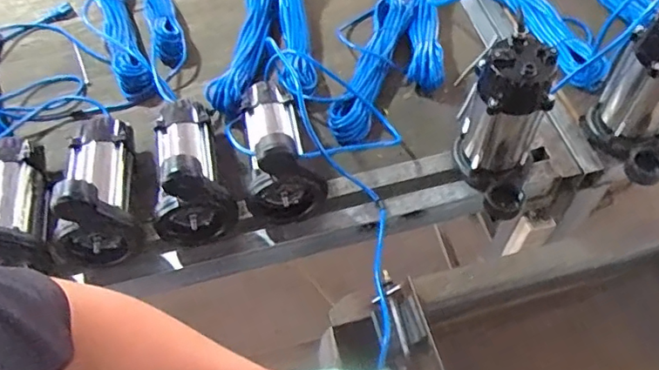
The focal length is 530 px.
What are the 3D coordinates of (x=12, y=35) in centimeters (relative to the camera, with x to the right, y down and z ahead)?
(-68.9, -32.6, 115.5)

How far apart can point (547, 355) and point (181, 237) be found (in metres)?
0.60

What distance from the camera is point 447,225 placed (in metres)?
1.39

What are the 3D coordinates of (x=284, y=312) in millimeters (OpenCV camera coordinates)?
(-139, 395, 1655)

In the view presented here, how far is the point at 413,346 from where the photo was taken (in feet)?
2.39

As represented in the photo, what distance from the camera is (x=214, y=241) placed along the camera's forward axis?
83.9cm

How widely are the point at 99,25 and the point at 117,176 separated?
505mm

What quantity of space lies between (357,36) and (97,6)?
1.928ft

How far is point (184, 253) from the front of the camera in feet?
2.73

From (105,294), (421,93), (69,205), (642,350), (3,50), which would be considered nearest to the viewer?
(105,294)

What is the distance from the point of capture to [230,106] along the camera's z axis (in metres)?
0.95

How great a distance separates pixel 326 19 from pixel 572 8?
1.752 ft

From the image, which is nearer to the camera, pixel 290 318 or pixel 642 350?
pixel 642 350

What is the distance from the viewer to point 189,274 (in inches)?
33.03

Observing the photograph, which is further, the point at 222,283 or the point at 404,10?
the point at 222,283

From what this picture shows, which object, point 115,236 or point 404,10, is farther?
point 404,10

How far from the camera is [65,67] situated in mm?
1145

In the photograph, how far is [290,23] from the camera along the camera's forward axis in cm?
108.5

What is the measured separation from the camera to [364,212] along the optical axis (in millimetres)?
855

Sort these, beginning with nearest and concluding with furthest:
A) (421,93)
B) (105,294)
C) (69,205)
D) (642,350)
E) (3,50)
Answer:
(105,294)
(69,205)
(642,350)
(421,93)
(3,50)

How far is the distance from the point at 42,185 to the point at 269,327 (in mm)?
943

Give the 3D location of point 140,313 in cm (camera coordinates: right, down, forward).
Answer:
(-17.1, 11.7, 48.3)

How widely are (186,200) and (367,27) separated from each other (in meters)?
0.57
